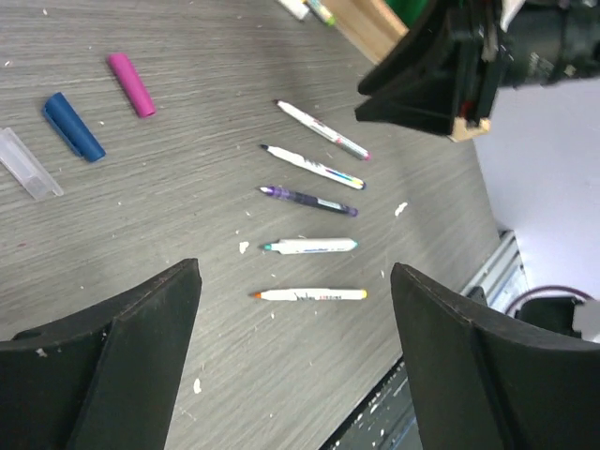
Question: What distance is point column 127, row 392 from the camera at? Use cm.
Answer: About 8.6 centimeters.

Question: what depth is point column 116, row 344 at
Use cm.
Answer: About 8.1 centimeters.

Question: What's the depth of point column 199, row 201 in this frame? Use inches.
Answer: About 10.8 inches.

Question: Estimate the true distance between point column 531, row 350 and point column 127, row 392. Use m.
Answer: About 0.086 meters.

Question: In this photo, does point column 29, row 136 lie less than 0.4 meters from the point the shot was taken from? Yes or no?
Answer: Yes.

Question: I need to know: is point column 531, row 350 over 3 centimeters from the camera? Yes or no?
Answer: Yes.

